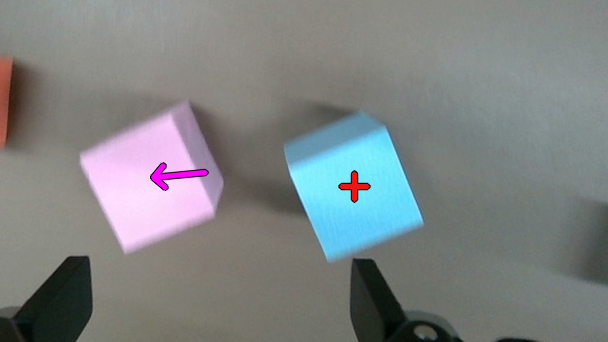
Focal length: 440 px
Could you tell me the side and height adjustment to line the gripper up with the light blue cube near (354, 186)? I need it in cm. right: 7.0 cm; up: 1.5 cm
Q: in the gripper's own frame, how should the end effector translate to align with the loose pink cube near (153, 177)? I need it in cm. left: 4.5 cm; up: 1.9 cm
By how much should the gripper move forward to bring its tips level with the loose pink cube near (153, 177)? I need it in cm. roughly 9.2 cm
